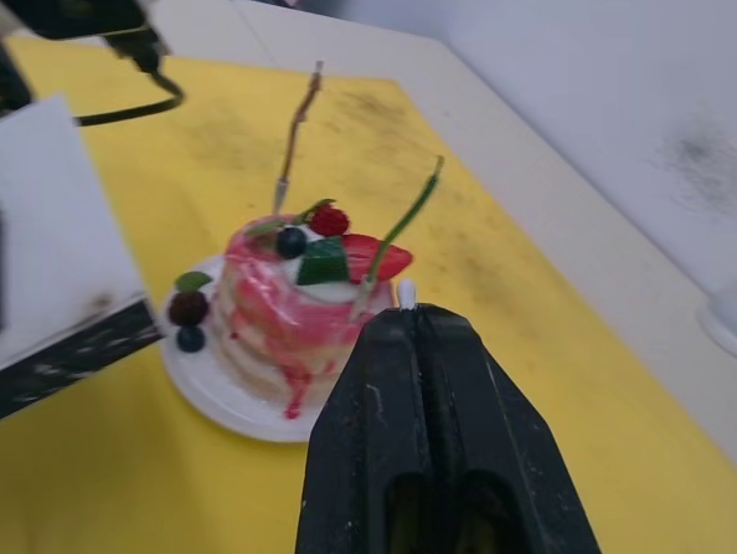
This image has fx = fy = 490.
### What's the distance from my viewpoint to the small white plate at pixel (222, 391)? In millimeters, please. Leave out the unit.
223

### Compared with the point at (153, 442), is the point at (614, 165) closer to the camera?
No.

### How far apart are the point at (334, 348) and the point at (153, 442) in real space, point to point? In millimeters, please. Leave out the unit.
89

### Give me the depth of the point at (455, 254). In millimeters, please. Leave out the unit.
399

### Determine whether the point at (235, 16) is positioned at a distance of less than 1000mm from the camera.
Yes.

